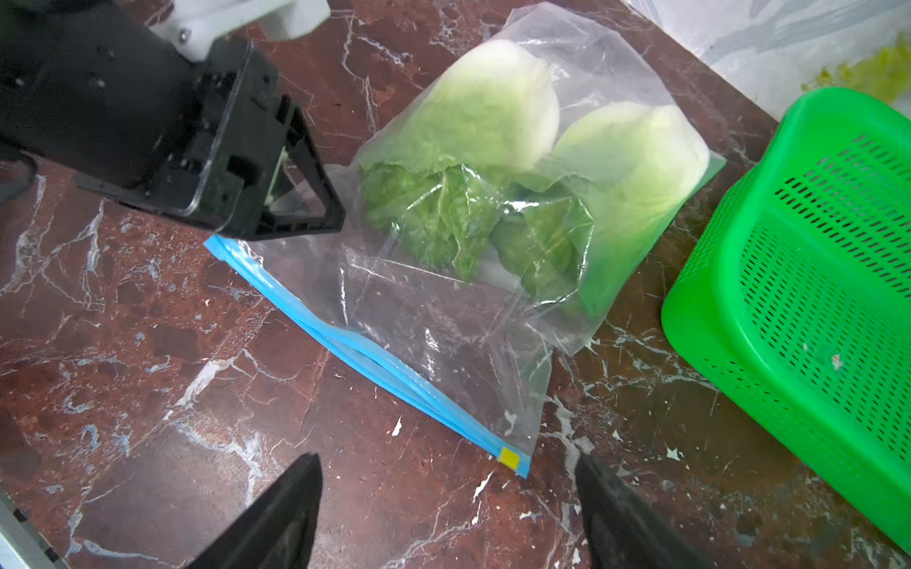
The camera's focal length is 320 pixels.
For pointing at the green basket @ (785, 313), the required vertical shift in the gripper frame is down.
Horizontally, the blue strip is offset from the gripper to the left.
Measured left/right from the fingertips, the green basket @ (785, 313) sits 326 mm right.
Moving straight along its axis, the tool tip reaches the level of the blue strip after 130 mm.
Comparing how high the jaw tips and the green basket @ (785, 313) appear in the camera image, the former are lower.
